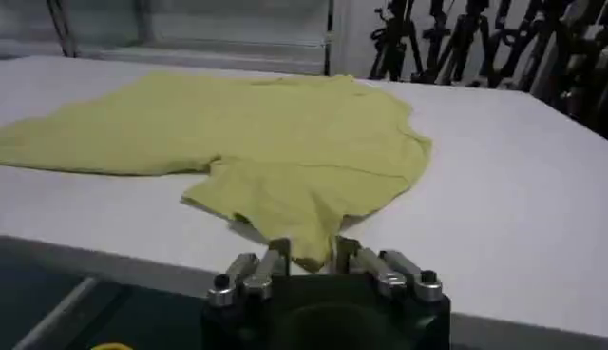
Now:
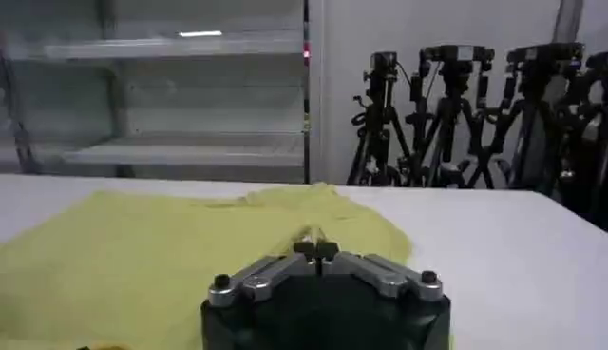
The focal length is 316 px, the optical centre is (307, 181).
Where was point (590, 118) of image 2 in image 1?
[605, 44]
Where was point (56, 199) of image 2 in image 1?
[122, 75]
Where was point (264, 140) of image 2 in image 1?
[285, 50]
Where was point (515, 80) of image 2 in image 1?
[539, 0]
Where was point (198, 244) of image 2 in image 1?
[247, 102]
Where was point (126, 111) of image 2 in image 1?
[152, 16]
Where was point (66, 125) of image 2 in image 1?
[100, 24]
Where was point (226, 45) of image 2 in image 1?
out of view
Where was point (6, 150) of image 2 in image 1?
[49, 46]
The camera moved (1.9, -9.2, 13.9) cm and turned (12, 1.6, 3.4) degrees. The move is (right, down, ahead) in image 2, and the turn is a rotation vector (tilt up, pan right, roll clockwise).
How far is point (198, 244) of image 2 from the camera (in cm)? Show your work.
In image 1: (247, 102)
Lens distortion: small
Without the rotation = (247, 102) rotated by (-12, -1.6, -3.4) degrees = (237, 173)
Shift in y = 173 - 244 = -71 px
Pixels from centre = 173 - 181 = -8 px
Depth = (focal length * move down - pixels from centre * move ahead) / shift = (316 * (-9.2) - (-8) * 13.9) / (-71) = (-2907.2 - (-111.2)) / (-71) = -2796 / (-71) = 39.4 cm
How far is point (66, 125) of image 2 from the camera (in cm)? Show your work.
In image 1: (100, 24)
Lens distortion: small
Without the rotation = (100, 24) rotated by (-12, -1.6, -3.4) degrees = (96, 109)
Shift in x = 96 - 66 = 30 px
Pixels from centre = 96 - 307 = -211 px
Depth = (focal length * move right - pixels from centre * move ahead) / shift = (316 * 1.9 - (-211) * 13.9) / 30 = (600.4 - (-2932.9)) / 30 = 3533.3 / 30 = 117.8 cm
